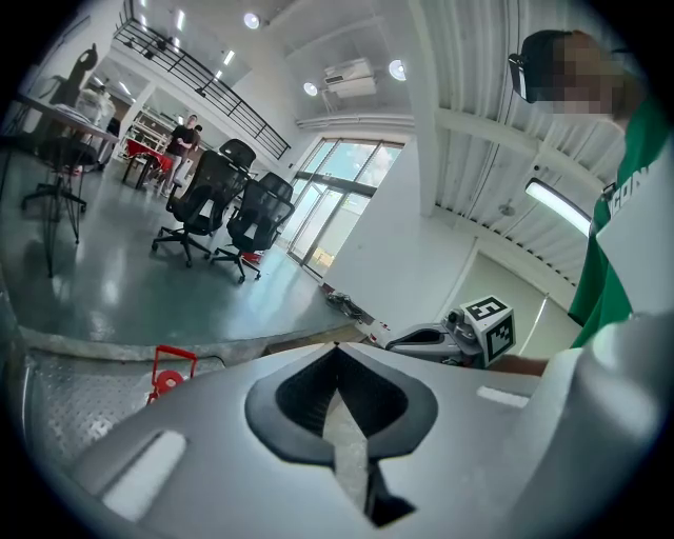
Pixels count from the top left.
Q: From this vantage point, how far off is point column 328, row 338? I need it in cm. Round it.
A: Around 178 cm.
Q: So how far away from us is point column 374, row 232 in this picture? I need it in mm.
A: Around 3228 mm.
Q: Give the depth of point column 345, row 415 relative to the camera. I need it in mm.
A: Around 1062 mm.
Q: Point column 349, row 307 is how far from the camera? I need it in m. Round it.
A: Around 2.81 m.
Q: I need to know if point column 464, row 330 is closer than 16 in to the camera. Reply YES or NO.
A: YES.
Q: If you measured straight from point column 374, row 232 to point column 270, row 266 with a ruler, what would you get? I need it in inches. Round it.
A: Around 85 in.
